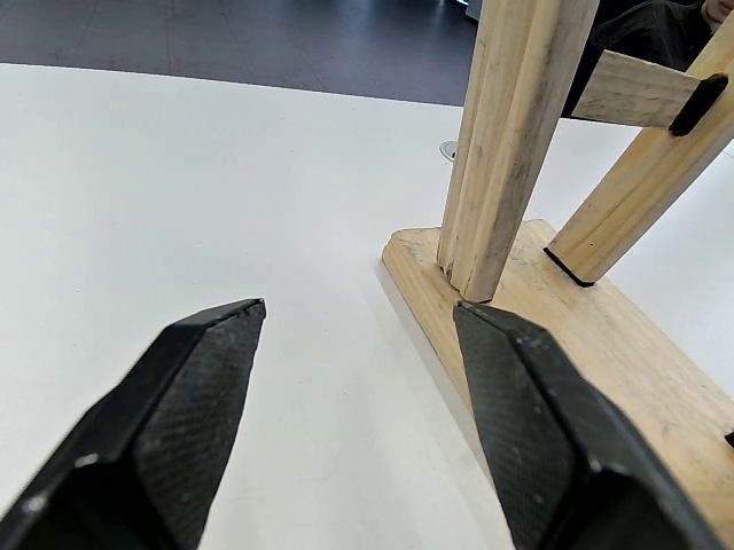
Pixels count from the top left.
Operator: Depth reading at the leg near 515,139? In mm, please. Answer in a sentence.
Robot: The camera is separated from the leg near 515,139 by 143 mm.
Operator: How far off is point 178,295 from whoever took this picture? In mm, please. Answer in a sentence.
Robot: The camera depth at point 178,295 is 177 mm.
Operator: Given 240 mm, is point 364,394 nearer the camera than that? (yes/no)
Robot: Yes
